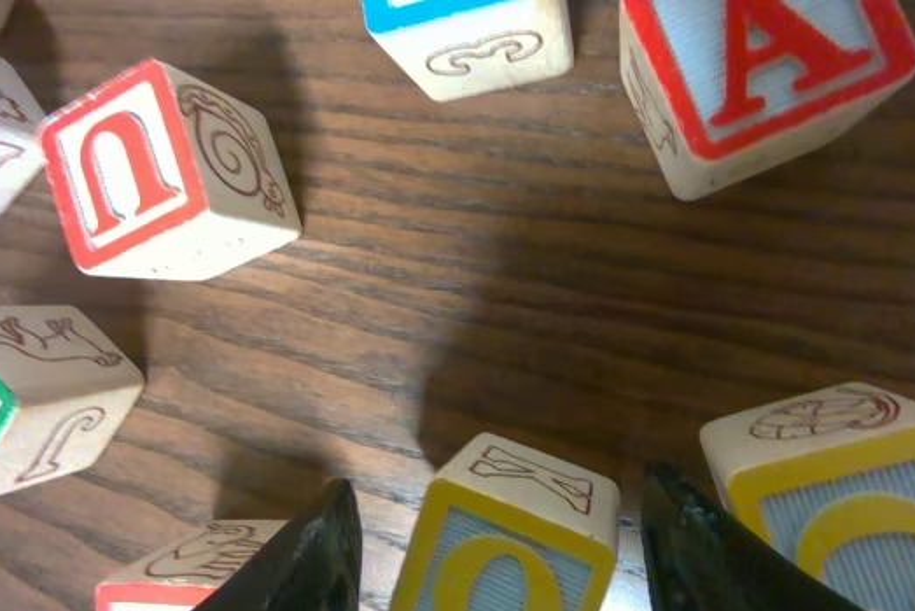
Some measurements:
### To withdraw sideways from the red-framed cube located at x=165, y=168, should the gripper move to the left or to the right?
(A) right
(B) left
(A)

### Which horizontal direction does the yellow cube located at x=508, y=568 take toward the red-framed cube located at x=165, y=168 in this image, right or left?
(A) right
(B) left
(B)

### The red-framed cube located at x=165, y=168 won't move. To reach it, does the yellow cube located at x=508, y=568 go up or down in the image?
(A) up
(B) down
(A)

